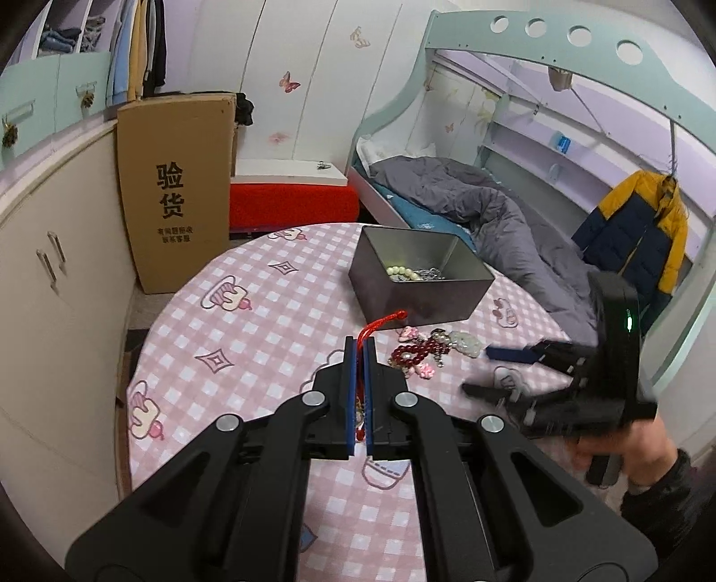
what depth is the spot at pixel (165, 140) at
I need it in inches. 26 inches
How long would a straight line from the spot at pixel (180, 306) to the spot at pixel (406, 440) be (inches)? 10 inches
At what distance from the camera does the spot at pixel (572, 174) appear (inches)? 54 inches
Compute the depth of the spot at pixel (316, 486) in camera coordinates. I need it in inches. 6 inches
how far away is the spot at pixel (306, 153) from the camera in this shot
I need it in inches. 63 inches
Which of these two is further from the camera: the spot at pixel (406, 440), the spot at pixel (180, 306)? The spot at pixel (180, 306)
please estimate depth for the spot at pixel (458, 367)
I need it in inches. 10 inches
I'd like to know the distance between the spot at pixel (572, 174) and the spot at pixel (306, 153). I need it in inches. 70 inches
